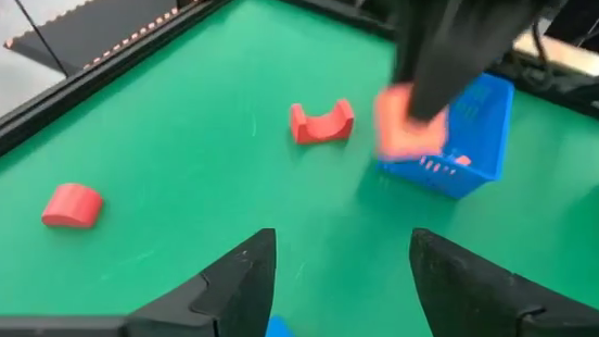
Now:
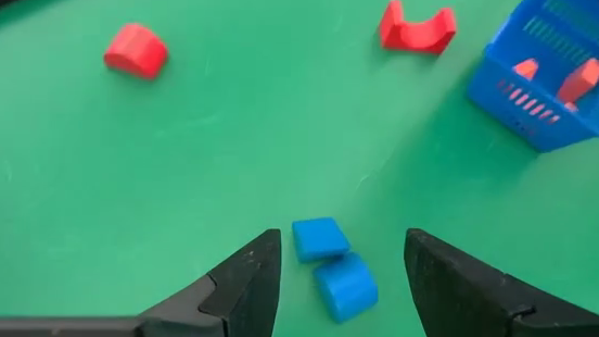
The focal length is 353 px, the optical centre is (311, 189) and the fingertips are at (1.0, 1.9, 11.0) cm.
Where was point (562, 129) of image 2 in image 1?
[463, 180]
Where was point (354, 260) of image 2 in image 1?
out of view
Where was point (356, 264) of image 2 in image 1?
out of view
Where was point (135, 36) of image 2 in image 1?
[68, 195]
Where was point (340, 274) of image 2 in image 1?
out of view
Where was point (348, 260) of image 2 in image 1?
out of view
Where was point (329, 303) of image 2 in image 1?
out of view
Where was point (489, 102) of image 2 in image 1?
[402, 170]
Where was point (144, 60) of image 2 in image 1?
[80, 213]
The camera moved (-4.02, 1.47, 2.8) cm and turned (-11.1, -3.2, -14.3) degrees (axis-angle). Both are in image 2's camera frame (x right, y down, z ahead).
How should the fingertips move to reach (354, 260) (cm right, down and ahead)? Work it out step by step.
Same point in image 1: out of view, so can't triangulate
Estimated depth ≈ 22.6 cm
Right of the camera = (x - centre x) * depth / focal length = (354 - 311) * 22.6 / 353 = 2.8 cm
Down from the camera = (y - centre y) * depth / focal length = (260 - 189) * 22.6 / 353 = 4.5 cm
From the fingertips = (right, down, depth) - fingertips = (2.8, 4.5, 22.6) - (1.0, 1.9, 11.0) = (1.8, 2.6, 11.6) cm
Between the fingers? no
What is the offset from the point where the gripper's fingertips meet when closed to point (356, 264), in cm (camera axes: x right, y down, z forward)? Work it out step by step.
Same point in image 1: out of view, so can't triangulate
Estimated depth ≈ 22.4 cm
Right of the camera = (x - centre x) * depth / focal length = (356 - 311) * 22.4 / 353 = 2.9 cm
Down from the camera = (y - centre y) * depth / focal length = (264 - 189) * 22.4 / 353 = 4.8 cm
From the fingertips = (right, down, depth) - fingertips = (2.9, 4.8, 22.4) - (1.0, 1.9, 11.0) = (1.9, 2.9, 11.4) cm
Between the fingers? no
